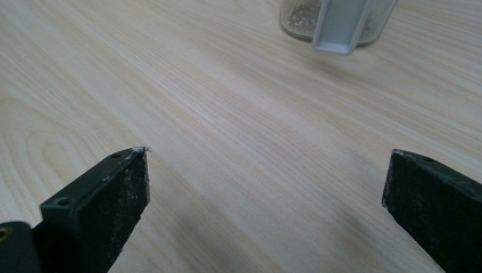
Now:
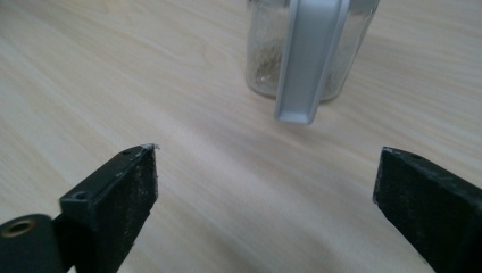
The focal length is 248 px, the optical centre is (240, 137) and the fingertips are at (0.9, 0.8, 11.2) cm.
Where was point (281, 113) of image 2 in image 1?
[319, 43]
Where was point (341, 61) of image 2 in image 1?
[382, 4]
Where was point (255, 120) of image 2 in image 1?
[288, 59]
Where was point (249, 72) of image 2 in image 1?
[283, 15]
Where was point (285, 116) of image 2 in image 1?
[324, 46]
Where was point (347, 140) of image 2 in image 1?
[385, 82]
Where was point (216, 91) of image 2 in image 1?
[248, 33]
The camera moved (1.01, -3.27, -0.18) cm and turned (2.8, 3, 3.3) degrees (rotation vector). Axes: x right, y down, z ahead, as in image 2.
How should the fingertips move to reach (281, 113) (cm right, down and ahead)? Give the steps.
Match in image 1: (319, 43)
Lens distortion: small
Without the rotation = (319, 43) rotated by (-2.8, -3, -3.3) degrees = (299, 54)
Shift in y = 54 - 113 = -59 px
Pixels from centre = 54 - 137 = -83 px
Depth = (focal length × move down - pixels from centre × move ahead) / shift = (248 × (-3.27) - (-83) × (-0.18)) / (-59) = (-810.96 - 14.94) / (-59) = -825.9 / (-59) = 14.0 cm
Right of the camera = (x - centre x) × depth / focal length = (281 - 240) × 14.0 / 248 = 2.3 cm
Down from the camera = (y - centre y) × depth / focal length = (113 - 137) × 14.0 / 248 = -1.4 cm
From the fingertips = (right, down, depth) - fingertips = (2.3, -1.4, 14.0) - (0.9, 0.8, 11.2) = (1.4, -2.2, 2.8) cm
Would closing now pinch that exact spot? no
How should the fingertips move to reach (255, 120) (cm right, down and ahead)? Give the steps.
Match in image 1: (288, 59)
Lens distortion: small
Without the rotation = (288, 59) rotated by (-2.8, -3, -3.3) degrees = (270, 71)
Shift in y = 71 - 120 = -49 px
Pixels from centre = 71 - 137 = -66 px
Depth = (focal length × move down - pixels from centre × move ahead) / shift = (248 × (-3.27) - (-66) × (-0.18)) / (-49) = (-810.96 - 11.88) / (-49) = -822.84 / (-49) = 16.8 cm
Right of the camera = (x - centre x) × depth / focal length = (255 - 240) × 16.8 / 248 = 1.0 cm
Down from the camera = (y - centre y) × depth / focal length = (120 - 137) × 16.8 / 248 = -1.2 cm
From the fingertips = (right, down, depth) - fingertips = (1.0, -1.2, 16.8) - (0.9, 0.8, 11.2) = (0.1, -2.0, 5.6) cm
Would closing now pinch that exact spot? no
